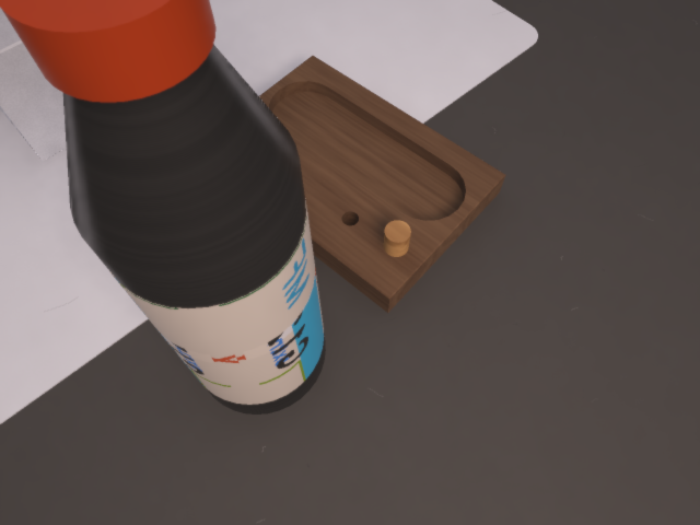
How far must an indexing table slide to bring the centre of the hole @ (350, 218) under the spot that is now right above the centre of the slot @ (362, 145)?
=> 0.04 metres
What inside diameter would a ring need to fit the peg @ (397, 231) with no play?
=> 0.01 metres
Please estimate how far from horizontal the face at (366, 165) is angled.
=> 0°
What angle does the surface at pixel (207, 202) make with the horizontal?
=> 68°
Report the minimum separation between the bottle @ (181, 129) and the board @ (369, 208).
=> 0.02 metres
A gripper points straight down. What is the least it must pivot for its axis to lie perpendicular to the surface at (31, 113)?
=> 90°
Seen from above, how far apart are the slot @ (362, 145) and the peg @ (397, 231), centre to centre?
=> 0.06 metres
